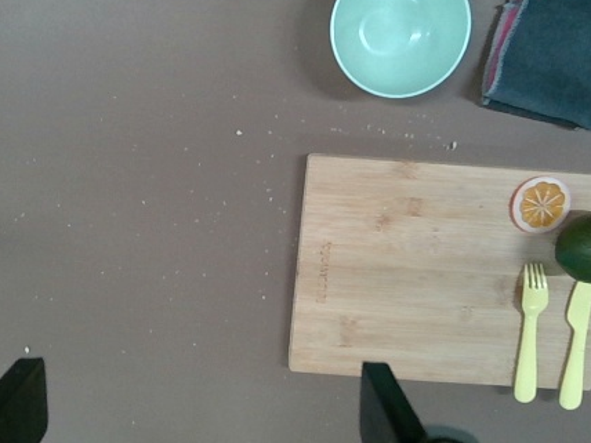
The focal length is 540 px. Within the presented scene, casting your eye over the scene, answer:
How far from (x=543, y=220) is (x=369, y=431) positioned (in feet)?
1.540

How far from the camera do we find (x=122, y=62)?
49.7 centimetres

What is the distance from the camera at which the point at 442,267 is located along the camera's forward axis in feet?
1.852

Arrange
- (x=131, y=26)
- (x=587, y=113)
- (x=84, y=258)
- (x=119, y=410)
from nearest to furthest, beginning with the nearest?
1. (x=131, y=26)
2. (x=587, y=113)
3. (x=84, y=258)
4. (x=119, y=410)

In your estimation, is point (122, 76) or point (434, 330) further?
point (434, 330)

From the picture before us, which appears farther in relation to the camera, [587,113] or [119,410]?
[119,410]

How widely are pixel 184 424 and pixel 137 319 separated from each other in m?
0.140

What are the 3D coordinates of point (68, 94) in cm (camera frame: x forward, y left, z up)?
(50.2, 22.5, 12.5)

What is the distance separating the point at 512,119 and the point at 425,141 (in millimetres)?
86

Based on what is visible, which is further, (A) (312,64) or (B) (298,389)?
(B) (298,389)

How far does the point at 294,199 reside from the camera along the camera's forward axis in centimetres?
54.8

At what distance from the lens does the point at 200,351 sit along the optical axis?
1.949ft

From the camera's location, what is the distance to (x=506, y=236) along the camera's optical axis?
0.558 metres

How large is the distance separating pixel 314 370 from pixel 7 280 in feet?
1.134

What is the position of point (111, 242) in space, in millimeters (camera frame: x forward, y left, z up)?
(551, 194, -22)

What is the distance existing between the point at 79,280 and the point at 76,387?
0.429 ft

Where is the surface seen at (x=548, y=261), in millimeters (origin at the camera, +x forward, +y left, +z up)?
(569, -255, -39)

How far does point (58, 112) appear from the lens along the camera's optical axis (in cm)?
50.7

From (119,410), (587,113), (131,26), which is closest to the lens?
(131,26)

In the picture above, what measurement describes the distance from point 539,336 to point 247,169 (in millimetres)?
352

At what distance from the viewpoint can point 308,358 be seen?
58.9 centimetres

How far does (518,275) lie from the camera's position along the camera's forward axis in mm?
572

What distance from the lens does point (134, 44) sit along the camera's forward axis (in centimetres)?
49.2
